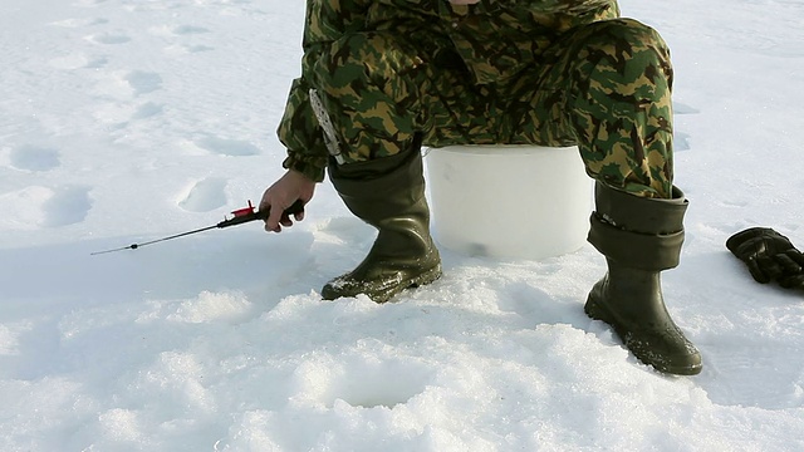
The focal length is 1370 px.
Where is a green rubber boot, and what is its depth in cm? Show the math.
Location: (637, 275)
Opposite edges: (624, 192), (660, 371)
Apparent size = √((660 − 624)² + (371 − 192)²) = 183 px
Physical size ≈ 30.6 cm
Depth = focal length × physical size ÷ apparent size = 1370 × 30.6 ÷ 183 = 229.1 cm
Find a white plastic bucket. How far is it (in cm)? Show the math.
Location: (509, 200)
Opposite edges: (430, 192), (591, 207)
Apparent size = √((591 − 430)² + (207 − 192)²) = 162 px
Physical size ≈ 31.3 cm
Depth = focal length × physical size ÷ apparent size = 1370 × 31.3 ÷ 162 = 264.7 cm
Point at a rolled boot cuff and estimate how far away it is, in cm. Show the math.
Location: (381, 176)
Opposite edges: (331, 180), (422, 173)
Apparent size = √((422 − 331)² + (180 − 173)²) = 91 px
Physical size ≈ 16.8 cm
Depth = focal length × physical size ÷ apparent size = 1370 × 16.8 ÷ 91 = 252.9 cm
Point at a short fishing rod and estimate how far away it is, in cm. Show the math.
Location: (234, 220)
Opposite edges: (93, 255), (302, 202)
Apparent size = √((302 − 93)² + (255 − 202)²) = 216 px
Physical size ≈ 41.7 cm
Depth = focal length × physical size ÷ apparent size = 1370 × 41.7 ÷ 216 = 264.5 cm
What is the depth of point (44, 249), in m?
2.73
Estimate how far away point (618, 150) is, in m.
2.26
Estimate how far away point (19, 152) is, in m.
3.25
